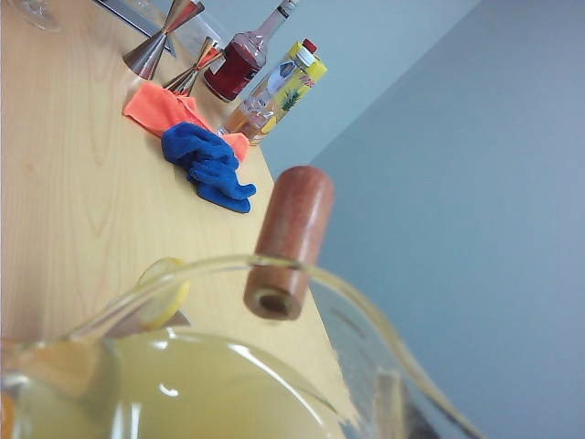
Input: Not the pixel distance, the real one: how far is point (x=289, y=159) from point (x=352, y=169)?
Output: 0.42 meters.
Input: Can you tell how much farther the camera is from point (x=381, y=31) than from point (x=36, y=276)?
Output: 1.73 meters.
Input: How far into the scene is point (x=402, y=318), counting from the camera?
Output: 1.81 meters.
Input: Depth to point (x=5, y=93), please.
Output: 0.47 meters.
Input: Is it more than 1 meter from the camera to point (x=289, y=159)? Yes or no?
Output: Yes.
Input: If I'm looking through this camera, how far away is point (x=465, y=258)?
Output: 1.70 meters.
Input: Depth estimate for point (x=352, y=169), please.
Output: 2.31 meters.
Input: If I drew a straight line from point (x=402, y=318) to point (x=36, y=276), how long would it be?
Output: 1.65 meters.
